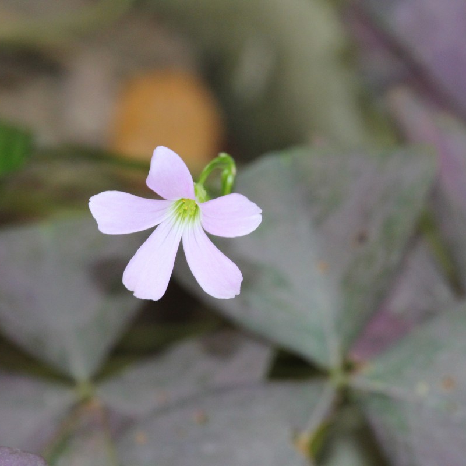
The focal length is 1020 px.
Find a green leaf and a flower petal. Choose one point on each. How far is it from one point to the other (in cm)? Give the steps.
Green leaf: at (322, 245), depth: about 15.5 cm
Flower petal: at (126, 212), depth: about 12.5 cm
Gap in the image plane: about 2.8 cm
Depth gap = 15.5 - 12.5 = 3.0 cm
Straight-line distance = sqrt(gap in the image plane^2 + depth gap^2) = sqrt(2.8^2 + 3.0^2) = 4.1 cm
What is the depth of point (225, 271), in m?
0.12
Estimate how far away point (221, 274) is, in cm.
12.4
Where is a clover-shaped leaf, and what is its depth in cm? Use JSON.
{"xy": [47, 288], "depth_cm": 16.1}
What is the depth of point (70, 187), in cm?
22.1
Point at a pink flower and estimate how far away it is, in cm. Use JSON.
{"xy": [176, 230], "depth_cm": 13.1}
